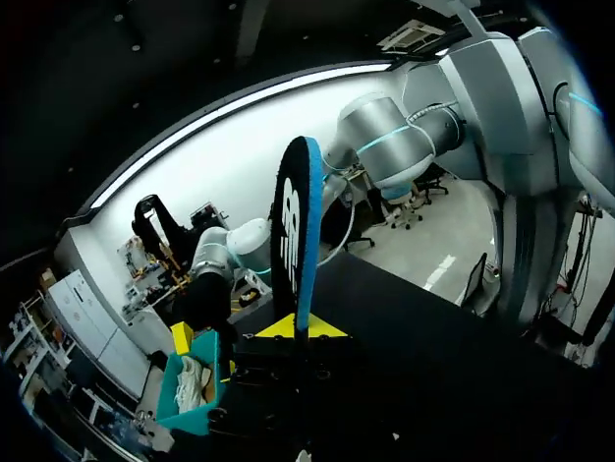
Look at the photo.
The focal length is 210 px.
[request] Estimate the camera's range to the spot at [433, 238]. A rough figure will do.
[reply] 6 feet
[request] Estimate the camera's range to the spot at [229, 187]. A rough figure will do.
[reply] 10 feet
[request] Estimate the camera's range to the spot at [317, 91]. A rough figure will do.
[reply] 10 feet
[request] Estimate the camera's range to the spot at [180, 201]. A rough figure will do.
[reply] 9 feet
